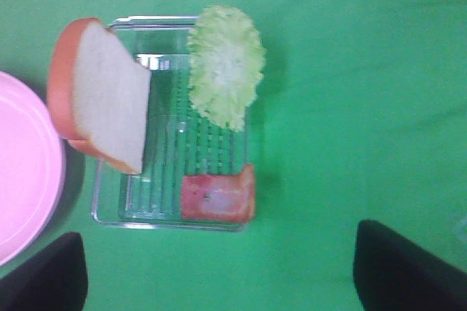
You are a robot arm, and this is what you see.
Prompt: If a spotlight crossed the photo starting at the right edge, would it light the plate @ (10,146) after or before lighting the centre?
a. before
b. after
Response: b.

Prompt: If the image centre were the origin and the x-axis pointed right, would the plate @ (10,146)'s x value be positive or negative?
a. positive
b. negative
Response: b.

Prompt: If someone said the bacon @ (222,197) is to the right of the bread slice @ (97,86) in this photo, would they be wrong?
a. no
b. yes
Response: a.

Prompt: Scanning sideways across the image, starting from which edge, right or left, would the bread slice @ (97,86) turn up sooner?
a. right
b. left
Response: b.

